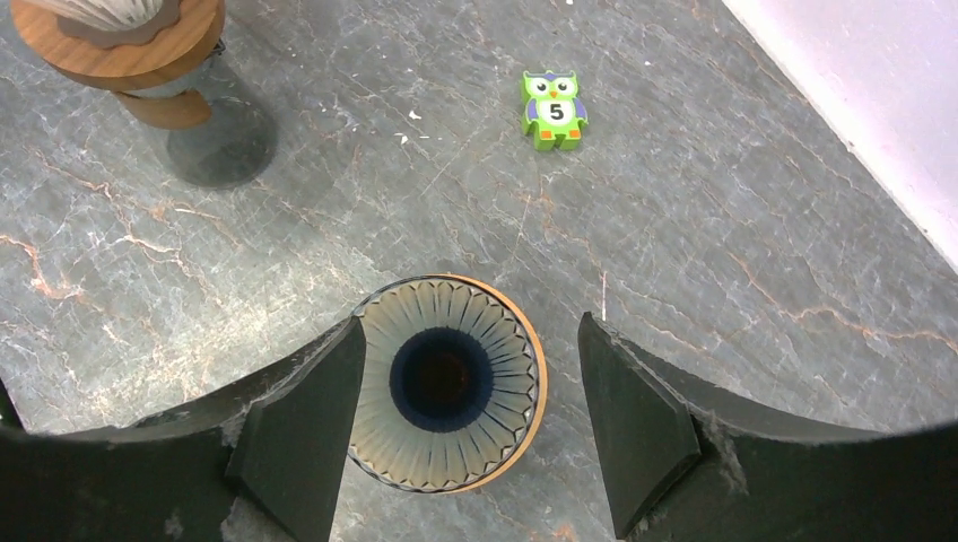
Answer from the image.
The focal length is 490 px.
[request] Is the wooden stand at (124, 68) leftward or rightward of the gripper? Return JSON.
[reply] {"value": "left"}
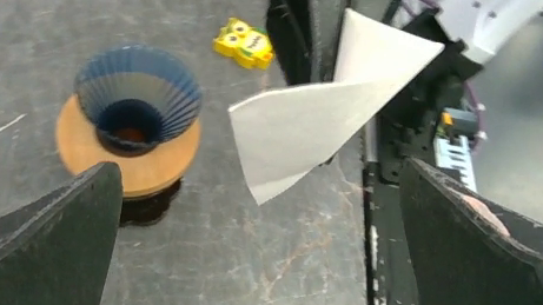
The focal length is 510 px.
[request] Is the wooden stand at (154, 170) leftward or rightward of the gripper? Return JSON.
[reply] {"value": "left"}
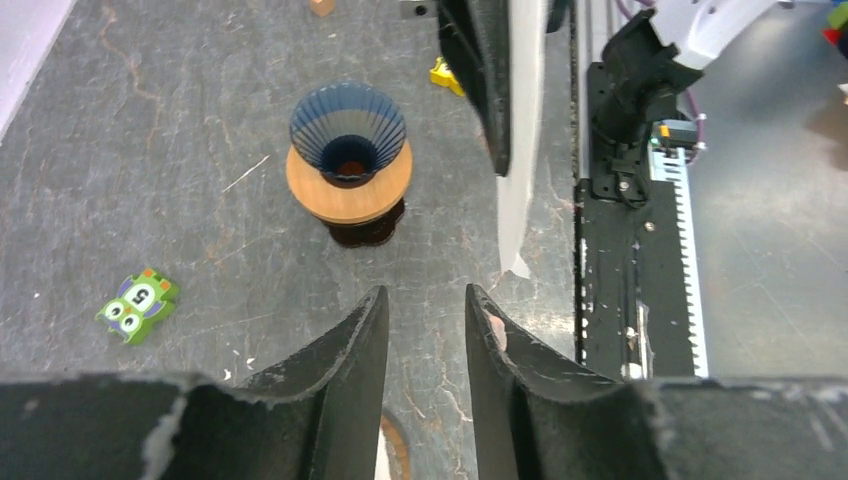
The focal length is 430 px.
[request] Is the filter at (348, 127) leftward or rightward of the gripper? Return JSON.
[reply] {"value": "left"}
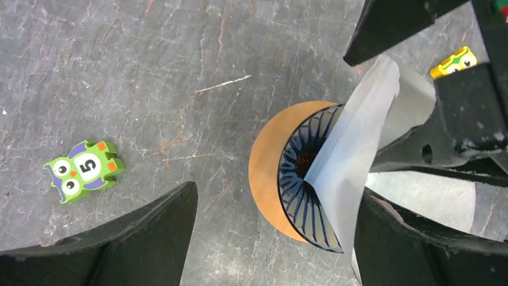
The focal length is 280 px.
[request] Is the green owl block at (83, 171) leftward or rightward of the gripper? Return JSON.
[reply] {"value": "left"}
